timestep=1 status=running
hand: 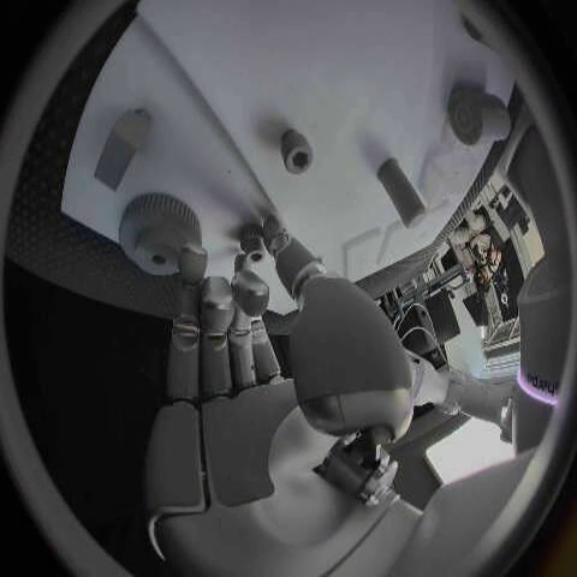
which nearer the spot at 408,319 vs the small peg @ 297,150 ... the small peg @ 297,150
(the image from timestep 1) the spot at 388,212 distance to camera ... 5.6 inches
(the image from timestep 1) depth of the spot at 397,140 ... 2.7 inches
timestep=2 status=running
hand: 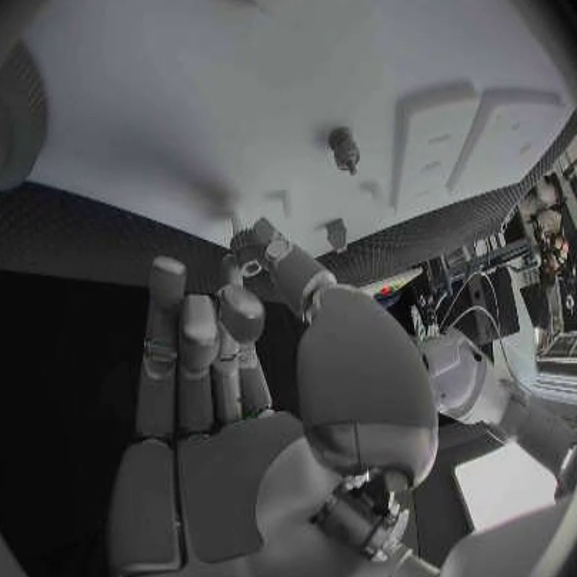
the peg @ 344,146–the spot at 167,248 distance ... 6.1 inches
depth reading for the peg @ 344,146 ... 3.5 inches
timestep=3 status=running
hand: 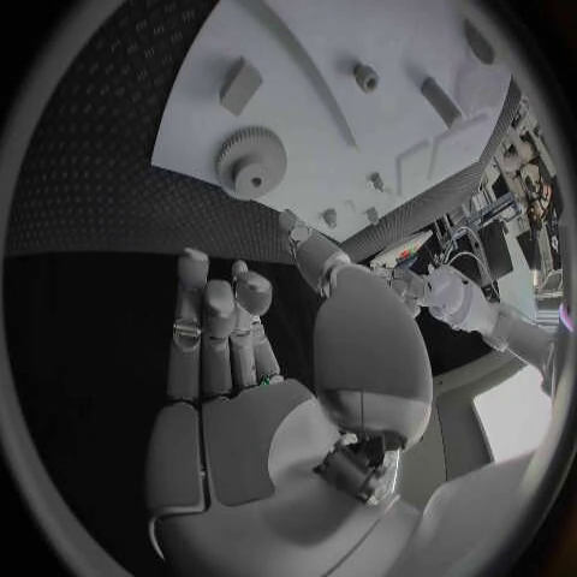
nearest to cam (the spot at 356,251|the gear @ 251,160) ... the gear @ 251,160
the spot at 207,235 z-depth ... 7.7 inches
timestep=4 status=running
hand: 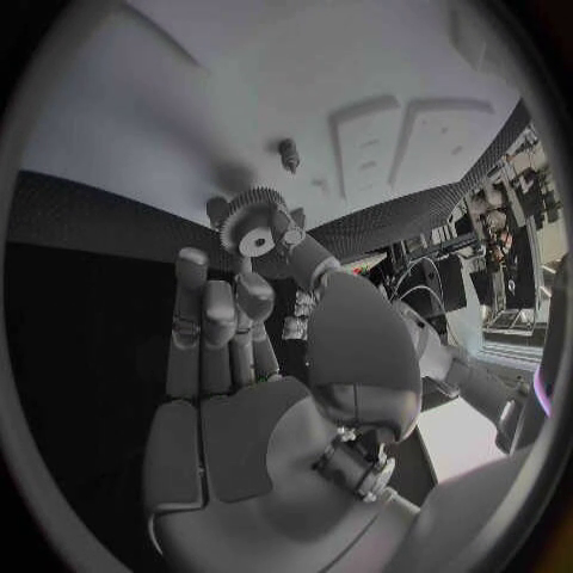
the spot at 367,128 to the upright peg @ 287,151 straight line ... 2.5 inches
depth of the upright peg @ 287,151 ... 3.9 inches
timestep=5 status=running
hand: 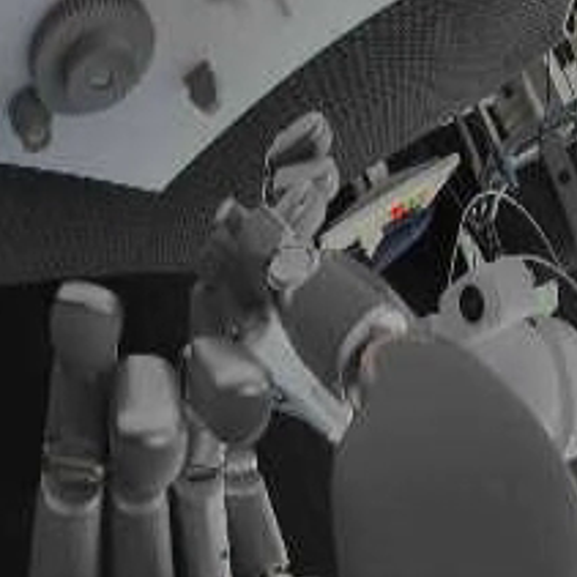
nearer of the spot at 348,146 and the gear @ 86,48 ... the gear @ 86,48
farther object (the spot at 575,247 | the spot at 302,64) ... the spot at 575,247
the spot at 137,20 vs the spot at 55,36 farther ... the spot at 137,20
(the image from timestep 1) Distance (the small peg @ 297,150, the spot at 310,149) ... 0.2 inches
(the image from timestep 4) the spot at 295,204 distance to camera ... 7.4 inches
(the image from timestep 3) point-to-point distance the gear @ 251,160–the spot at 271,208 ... 3.7 inches
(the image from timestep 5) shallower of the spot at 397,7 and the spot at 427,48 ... the spot at 397,7
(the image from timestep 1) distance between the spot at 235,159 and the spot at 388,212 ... 6.0 inches
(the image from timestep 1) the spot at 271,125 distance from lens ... 2.2 inches
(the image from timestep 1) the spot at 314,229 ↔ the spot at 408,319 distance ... 55.1 inches
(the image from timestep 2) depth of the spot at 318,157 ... 4.2 inches
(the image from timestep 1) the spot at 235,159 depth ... 3.0 inches
